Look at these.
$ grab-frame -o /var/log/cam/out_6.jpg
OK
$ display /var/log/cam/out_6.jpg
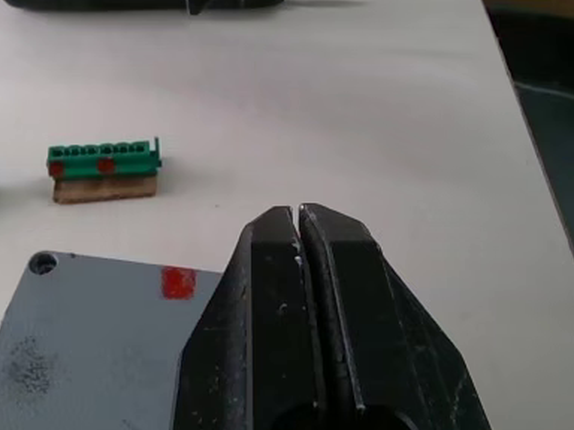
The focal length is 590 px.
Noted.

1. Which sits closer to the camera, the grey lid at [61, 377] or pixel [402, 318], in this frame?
Pixel [402, 318] is closest.
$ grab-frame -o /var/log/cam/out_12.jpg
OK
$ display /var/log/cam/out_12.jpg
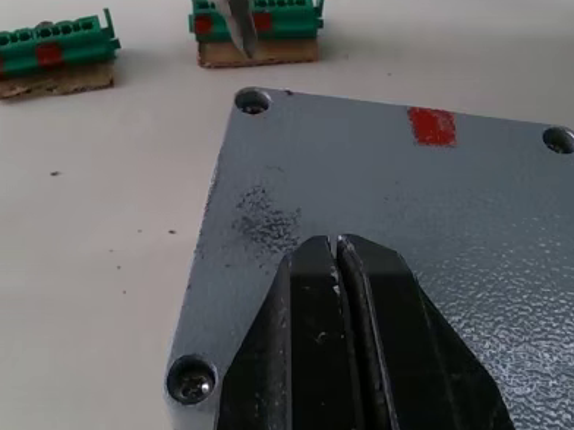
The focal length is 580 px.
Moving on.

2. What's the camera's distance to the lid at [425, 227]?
Close to 11.3 cm.
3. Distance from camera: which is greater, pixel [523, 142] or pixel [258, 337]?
Pixel [523, 142], it's more distant.
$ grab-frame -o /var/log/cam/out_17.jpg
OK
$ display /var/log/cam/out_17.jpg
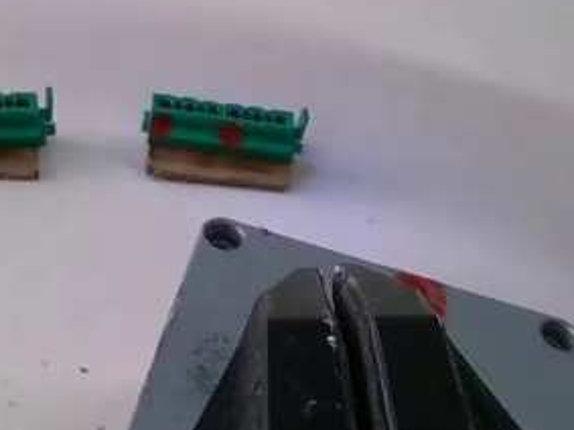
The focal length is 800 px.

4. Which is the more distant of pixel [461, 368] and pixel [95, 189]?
It would be pixel [95, 189].
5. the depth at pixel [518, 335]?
Roughly 15.5 cm from the viewpoint.
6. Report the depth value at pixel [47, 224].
It's about 21.8 cm away.
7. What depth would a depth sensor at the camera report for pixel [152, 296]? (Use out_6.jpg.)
Looks like 16.2 cm.
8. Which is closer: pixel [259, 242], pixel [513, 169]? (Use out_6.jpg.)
Pixel [259, 242] is the nearer one.
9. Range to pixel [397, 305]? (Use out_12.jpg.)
Close to 7.6 cm.
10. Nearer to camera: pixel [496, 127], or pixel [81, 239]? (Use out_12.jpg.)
pixel [496, 127]
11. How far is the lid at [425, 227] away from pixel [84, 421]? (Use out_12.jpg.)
Roughly 9.5 cm in a straight line.
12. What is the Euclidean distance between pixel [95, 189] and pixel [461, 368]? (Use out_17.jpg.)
I get 17.5 cm.
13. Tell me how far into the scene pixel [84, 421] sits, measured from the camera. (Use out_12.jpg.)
Roughly 14.1 cm.
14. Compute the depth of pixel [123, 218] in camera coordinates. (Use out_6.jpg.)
24.9 cm.
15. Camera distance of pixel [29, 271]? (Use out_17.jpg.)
Roughly 20.6 cm from the viewpoint.
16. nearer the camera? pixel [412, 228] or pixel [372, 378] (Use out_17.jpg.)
Pretty sure it's pixel [372, 378].
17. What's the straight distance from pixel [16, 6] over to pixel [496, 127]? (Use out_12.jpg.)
It's about 19.3 cm.
